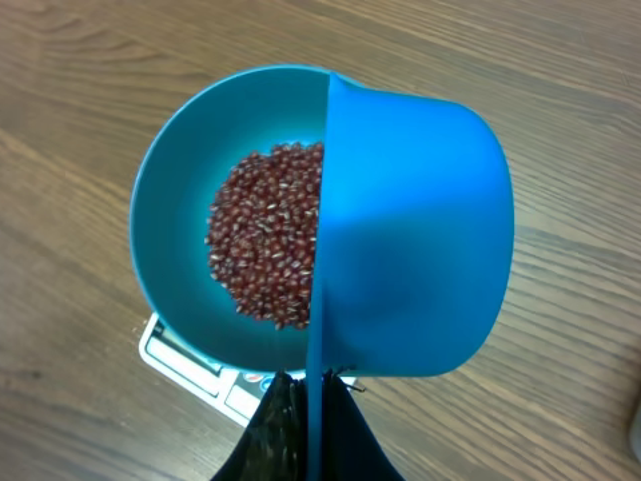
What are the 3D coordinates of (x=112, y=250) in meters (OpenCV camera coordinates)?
(-0.170, 0.008, 0.353)

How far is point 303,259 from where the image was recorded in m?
0.269

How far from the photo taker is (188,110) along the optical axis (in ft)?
0.815

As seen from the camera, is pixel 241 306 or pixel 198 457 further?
pixel 198 457

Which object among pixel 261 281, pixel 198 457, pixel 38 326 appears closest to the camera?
pixel 261 281

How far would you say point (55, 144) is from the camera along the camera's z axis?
0.374 m

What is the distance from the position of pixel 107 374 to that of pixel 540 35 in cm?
42.4

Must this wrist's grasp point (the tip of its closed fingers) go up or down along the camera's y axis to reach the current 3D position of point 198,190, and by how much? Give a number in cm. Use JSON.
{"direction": "up", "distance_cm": 6.8}

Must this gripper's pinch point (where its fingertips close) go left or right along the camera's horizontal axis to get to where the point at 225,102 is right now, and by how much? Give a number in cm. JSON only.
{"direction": "left", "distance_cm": 5.6}

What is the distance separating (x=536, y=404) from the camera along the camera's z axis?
11.50 inches

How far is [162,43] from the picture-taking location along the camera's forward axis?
0.371m

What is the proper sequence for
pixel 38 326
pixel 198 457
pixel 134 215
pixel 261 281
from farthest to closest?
1. pixel 38 326
2. pixel 198 457
3. pixel 261 281
4. pixel 134 215

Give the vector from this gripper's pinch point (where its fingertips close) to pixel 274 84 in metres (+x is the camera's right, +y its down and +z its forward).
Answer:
(-0.026, -0.126, 0.158)

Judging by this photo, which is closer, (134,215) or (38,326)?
(134,215)

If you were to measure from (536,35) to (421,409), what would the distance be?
0.288 m

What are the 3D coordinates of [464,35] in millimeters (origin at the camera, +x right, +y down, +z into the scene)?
(111, -158, 331)

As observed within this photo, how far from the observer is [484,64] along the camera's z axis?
0.326 metres

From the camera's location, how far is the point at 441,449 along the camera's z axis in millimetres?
298

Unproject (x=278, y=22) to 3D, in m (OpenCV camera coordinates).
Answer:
(-0.035, -0.181, 0.356)

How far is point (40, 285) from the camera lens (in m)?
0.360

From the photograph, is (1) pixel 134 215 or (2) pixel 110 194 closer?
(1) pixel 134 215

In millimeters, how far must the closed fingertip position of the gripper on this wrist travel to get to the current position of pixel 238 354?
152

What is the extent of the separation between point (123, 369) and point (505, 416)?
0.285 meters

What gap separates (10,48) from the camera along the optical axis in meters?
0.394

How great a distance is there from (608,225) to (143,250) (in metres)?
0.306

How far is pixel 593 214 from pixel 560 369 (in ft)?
0.359

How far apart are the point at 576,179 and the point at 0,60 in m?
0.501
